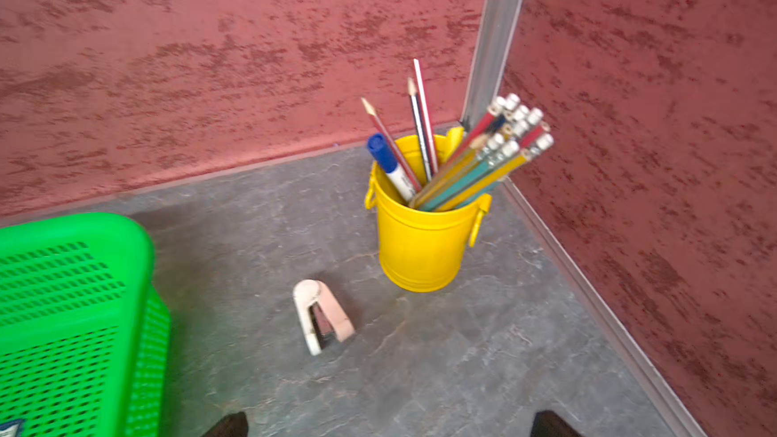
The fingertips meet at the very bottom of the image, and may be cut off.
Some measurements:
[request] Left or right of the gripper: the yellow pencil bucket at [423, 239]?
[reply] Right.
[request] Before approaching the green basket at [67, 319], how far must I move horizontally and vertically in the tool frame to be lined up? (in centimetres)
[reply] Left: 31.6 cm / down: 9.2 cm.
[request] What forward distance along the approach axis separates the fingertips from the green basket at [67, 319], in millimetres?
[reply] 177 mm.
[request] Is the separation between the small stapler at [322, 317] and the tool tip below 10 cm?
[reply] No.
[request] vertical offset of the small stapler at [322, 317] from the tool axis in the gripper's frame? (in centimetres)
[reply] Down: 8.1 cm.
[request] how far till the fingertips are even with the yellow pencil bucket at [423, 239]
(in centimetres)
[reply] 16.6 cm.
